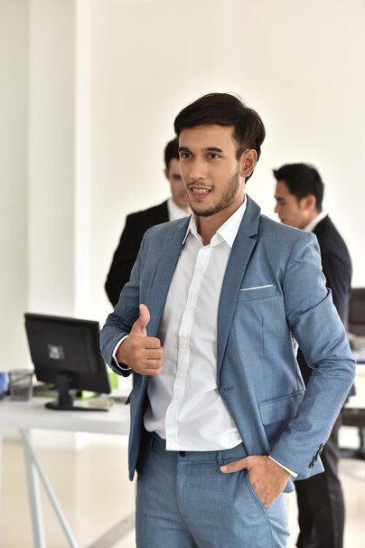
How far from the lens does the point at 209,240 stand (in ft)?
6.54

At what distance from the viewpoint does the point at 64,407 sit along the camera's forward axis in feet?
11.5

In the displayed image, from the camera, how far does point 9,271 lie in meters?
6.34

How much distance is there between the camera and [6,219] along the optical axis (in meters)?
6.35

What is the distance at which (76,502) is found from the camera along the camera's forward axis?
16.5 ft

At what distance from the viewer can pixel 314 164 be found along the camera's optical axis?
638 cm

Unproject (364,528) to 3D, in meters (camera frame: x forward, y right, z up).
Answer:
(4.61, 0.98, -1.37)

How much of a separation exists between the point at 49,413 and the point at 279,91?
366 centimetres

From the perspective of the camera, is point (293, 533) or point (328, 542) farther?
point (293, 533)

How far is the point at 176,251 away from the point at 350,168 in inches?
180

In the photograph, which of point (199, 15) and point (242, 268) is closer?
point (242, 268)

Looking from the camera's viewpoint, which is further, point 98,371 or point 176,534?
point 98,371

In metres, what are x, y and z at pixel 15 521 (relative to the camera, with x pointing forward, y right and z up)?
(4.69, -0.91, -1.35)

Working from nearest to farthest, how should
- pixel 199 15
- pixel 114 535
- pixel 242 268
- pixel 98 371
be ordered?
pixel 242 268, pixel 98 371, pixel 114 535, pixel 199 15

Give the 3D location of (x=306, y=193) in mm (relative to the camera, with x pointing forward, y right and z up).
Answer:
(3803, 551, 355)

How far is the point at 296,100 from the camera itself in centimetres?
631

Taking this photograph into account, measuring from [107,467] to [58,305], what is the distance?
119 cm

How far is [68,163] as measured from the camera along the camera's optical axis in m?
6.07

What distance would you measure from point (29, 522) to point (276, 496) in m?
3.17

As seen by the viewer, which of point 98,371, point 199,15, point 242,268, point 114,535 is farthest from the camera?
point 199,15

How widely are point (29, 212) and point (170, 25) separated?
171 cm

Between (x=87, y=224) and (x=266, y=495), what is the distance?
4655 millimetres

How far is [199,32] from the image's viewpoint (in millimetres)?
6246
